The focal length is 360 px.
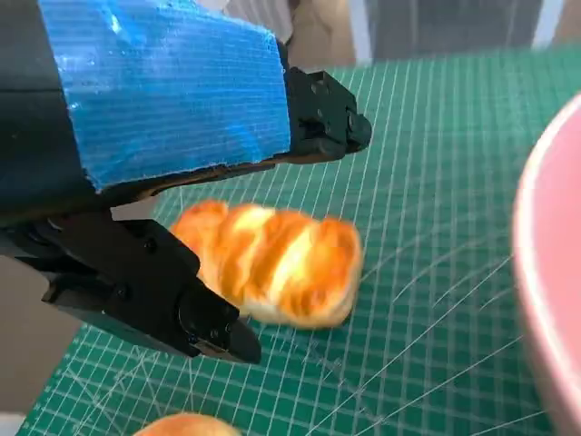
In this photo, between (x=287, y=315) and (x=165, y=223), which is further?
(x=165, y=223)

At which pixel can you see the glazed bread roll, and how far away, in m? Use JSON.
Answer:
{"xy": [272, 262], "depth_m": 0.170}

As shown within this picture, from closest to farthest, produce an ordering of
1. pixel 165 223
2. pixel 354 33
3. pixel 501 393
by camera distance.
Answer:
pixel 501 393 → pixel 165 223 → pixel 354 33

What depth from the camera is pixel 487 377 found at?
0.500 ft

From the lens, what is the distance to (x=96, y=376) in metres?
0.206

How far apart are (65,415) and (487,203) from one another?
266 millimetres

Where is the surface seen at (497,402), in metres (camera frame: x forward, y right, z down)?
(0.146, 0.086, 0.076)

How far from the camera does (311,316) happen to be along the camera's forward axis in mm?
163

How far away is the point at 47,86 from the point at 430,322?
0.574 ft

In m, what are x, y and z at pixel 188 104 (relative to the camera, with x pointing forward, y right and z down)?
(0.062, -0.018, -0.020)

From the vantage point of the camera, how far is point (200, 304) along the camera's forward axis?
0.094m

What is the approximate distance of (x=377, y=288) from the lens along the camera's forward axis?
19.1 centimetres

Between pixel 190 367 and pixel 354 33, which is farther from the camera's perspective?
pixel 354 33

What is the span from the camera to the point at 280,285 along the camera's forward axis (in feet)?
0.544

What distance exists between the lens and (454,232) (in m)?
0.198

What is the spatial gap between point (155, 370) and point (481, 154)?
23.6 centimetres

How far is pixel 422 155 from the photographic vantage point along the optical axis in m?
0.239

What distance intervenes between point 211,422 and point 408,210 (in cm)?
15.5
